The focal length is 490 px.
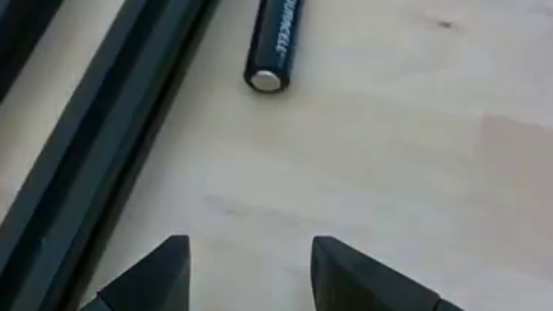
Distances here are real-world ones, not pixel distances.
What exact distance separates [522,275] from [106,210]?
0.359ft

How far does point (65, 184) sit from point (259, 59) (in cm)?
6.6

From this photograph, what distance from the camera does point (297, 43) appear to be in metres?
0.156

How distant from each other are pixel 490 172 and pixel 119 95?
0.345 feet

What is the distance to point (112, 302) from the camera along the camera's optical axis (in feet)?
0.228

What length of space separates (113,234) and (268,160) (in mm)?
49

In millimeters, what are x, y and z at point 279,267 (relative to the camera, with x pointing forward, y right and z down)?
(130, 0, 30)

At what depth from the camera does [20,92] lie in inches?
5.97

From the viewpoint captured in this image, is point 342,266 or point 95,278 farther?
point 95,278

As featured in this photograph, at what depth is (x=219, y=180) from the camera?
0.460 feet

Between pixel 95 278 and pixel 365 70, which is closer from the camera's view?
pixel 95 278

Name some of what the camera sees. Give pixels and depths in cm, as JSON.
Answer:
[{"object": "black rail", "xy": [82, 130], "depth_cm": 12.9}, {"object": "lone battery", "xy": [270, 18], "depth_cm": 15.3}]

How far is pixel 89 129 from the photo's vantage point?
131 mm

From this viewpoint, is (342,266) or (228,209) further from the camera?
(228,209)

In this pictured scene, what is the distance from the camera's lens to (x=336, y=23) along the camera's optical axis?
164 millimetres

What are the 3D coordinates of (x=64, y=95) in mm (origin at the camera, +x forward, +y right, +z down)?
(152, -69, -20)

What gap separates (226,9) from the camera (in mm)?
166

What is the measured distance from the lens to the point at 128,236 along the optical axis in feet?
0.434
